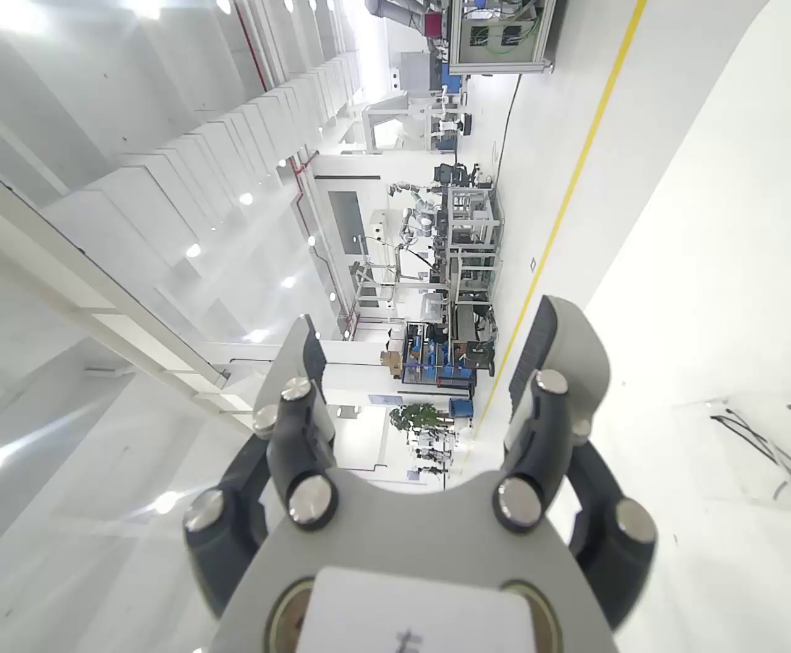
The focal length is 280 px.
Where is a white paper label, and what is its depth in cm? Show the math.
Pixel: (355, 611)
Opposite edges: (308, 610), (529, 610)
Apparent span = 529 - 308 = 221 px
True span ~ 4.0 cm
Distance = focal length * true span / apparent span = 280 * 4.0 / 221 = 5.1 cm
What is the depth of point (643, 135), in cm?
134.3
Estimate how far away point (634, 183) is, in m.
1.398
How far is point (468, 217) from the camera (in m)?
4.132
